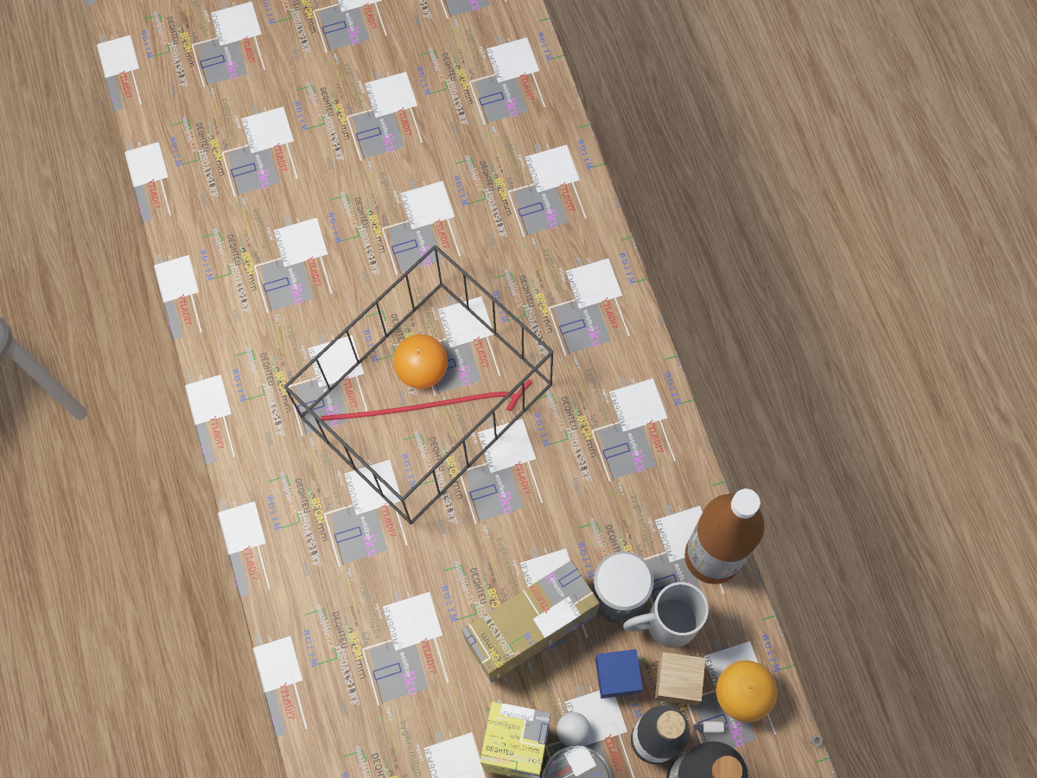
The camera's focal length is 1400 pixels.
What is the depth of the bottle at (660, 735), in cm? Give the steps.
Real size ≈ 5.6 cm
Edges: (642, 717), (677, 752)
Size in pixels = √((677 − 642)² + (752 − 717)²) = 49 px
Distance = focal length × real size / size in pixels = 1400 × 5.6 / 49 = 160.0 cm
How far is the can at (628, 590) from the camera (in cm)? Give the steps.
Real size ≈ 7.1 cm
Edges: (595, 575), (648, 599)
Size in pixels = √((648 − 595)² + (599 − 575)²) = 58 px
Distance = focal length × real size / size in pixels = 1400 × 7.1 / 58 = 171.4 cm
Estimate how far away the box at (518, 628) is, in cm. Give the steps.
Real size ≈ 16.5 cm
Edges: (474, 656), (588, 585)
Size in pixels = √((588 − 474)² + (656 − 585)²) = 134 px
Distance = focal length × real size / size in pixels = 1400 × 16.5 / 134 = 172.4 cm
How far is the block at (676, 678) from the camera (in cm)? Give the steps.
Real size ≈ 5.8 cm
Edges: (656, 676), (703, 681)
Size in pixels = √((703 − 656)² + (681 − 676)²) = 47 px
Distance = focal length × real size / size in pixels = 1400 × 5.8 / 47 = 172.8 cm
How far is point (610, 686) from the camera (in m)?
1.747
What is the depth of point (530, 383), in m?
1.919
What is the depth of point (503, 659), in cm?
171.1
